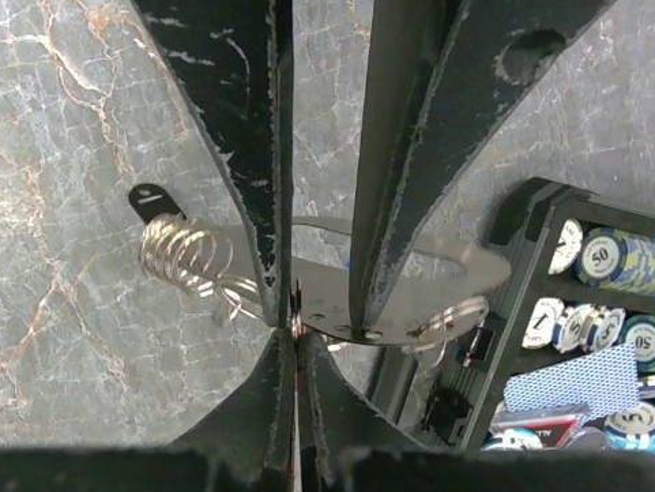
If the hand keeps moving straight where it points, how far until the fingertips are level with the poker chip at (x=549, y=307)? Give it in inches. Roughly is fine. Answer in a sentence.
Counting only the direction the gripper points, the poker chip at (x=549, y=307) is ahead of the jaw tips by 6 inches.
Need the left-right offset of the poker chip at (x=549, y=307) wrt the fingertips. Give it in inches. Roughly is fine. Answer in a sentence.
With respect to the gripper tips, the lateral displacement of the poker chip at (x=549, y=307) is 6 inches to the right.
